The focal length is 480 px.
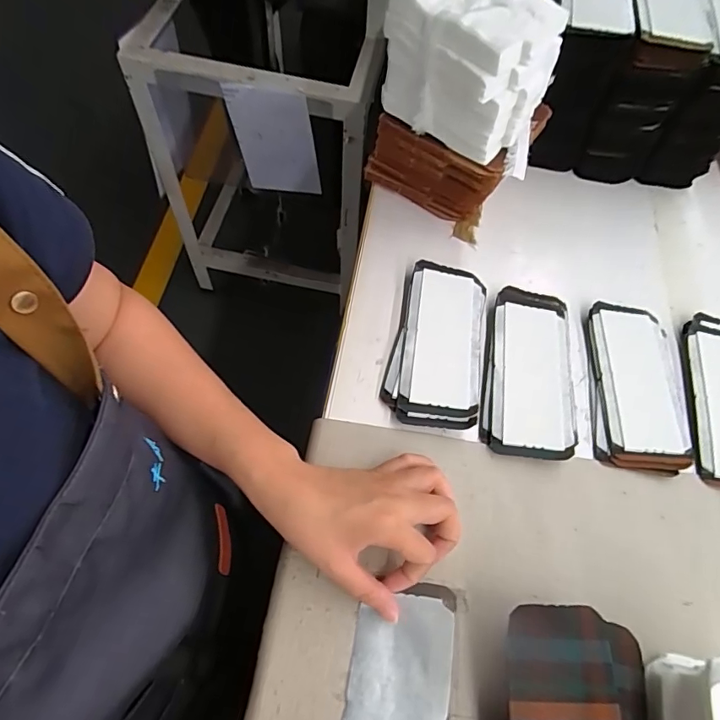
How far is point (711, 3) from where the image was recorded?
0.532 meters

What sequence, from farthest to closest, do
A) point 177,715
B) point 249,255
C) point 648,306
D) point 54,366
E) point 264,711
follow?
1. point 249,255
2. point 648,306
3. point 177,715
4. point 264,711
5. point 54,366

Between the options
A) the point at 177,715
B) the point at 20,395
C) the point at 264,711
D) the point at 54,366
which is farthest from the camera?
the point at 177,715

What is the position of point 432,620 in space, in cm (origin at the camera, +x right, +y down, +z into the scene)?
(5.2, 18.7, 32.9)

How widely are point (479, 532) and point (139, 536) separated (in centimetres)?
24.6

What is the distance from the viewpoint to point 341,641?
0.330m

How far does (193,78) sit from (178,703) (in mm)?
881

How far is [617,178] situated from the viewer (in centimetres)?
59.0

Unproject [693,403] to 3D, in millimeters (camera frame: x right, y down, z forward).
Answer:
(311, 42, 437)

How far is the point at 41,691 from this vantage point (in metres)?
0.213

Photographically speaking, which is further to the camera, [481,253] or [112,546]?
[481,253]

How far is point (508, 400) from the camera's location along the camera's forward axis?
0.426 m

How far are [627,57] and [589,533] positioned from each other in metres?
0.459

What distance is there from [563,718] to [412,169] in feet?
1.589

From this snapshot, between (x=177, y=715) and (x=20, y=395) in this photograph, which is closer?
(x=20, y=395)

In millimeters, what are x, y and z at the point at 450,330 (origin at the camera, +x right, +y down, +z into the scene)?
(86, -26, 454)

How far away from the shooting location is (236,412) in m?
0.371

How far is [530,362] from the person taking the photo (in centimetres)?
44.3

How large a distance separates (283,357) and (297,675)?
3.603 ft

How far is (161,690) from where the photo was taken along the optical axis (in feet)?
1.143

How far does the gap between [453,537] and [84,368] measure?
0.886 feet

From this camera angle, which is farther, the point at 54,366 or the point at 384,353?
the point at 384,353

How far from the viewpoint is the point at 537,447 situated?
0.403 metres
